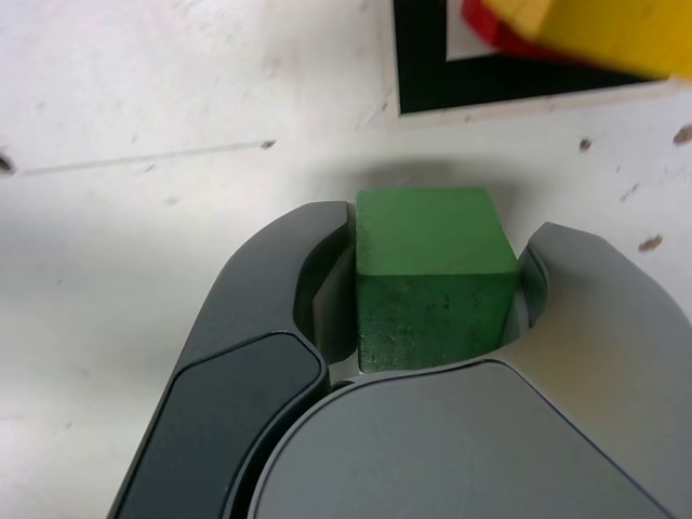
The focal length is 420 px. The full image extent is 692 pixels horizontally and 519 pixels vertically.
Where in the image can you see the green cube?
(434, 276)

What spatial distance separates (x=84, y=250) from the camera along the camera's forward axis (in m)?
0.194

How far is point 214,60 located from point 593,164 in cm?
14.5

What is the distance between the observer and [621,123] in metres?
0.152

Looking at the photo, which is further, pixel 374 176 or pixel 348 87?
pixel 374 176

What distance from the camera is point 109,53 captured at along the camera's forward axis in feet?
0.458

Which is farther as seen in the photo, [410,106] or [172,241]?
[172,241]

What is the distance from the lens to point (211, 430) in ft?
0.204

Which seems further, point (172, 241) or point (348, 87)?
point (172, 241)

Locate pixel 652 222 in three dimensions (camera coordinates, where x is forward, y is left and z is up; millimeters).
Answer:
(181, -135, 17)

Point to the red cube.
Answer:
(494, 32)

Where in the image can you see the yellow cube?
(604, 28)

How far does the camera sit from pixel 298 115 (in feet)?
0.502

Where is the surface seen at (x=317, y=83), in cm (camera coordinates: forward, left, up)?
(14.5, 0.9, 6.1)

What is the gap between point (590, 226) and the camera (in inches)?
7.14

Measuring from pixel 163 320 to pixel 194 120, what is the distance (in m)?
0.117

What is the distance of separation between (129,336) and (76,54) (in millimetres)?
149

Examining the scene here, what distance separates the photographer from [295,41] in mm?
137

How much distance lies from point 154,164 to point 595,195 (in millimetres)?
179

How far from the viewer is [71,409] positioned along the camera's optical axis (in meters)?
0.281
